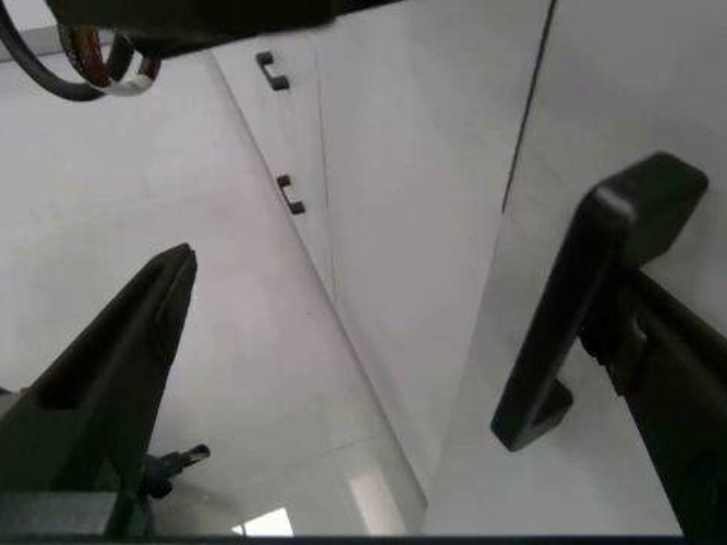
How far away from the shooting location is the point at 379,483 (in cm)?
68.5

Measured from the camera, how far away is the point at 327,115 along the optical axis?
54.6 centimetres

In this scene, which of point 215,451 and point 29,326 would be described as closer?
point 215,451

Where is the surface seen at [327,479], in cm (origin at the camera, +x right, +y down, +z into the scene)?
(-5.1, 29.1, 69.2)

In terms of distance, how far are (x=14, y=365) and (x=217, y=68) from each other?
3.803 ft

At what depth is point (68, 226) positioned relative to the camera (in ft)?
3.617

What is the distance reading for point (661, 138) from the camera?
147 millimetres

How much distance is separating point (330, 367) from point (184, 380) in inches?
9.69

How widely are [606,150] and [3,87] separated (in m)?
2.038

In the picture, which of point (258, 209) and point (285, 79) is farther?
point (258, 209)

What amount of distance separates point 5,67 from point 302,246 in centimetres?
152.1

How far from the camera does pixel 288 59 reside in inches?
25.74

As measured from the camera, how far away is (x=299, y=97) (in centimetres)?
65.8

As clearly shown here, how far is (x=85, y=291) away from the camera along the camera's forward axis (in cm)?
96.2

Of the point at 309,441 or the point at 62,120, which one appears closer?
the point at 309,441

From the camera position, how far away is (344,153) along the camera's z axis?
51.5 cm

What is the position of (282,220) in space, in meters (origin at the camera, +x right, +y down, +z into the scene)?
(-0.180, -0.114, 1.083)
